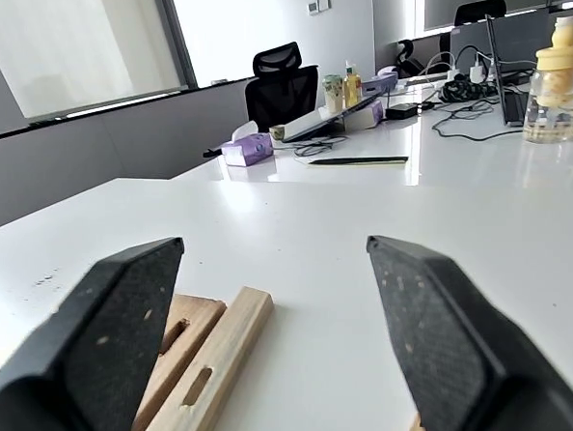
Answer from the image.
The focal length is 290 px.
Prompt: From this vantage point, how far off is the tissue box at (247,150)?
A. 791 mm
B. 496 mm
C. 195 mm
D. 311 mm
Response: A. 791 mm

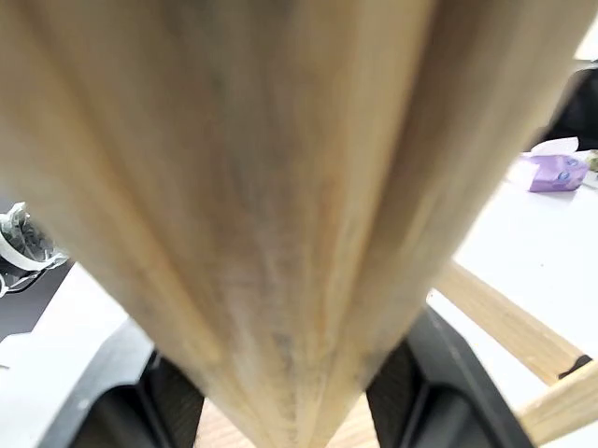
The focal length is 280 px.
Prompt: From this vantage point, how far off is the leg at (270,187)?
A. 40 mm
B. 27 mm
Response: A. 40 mm

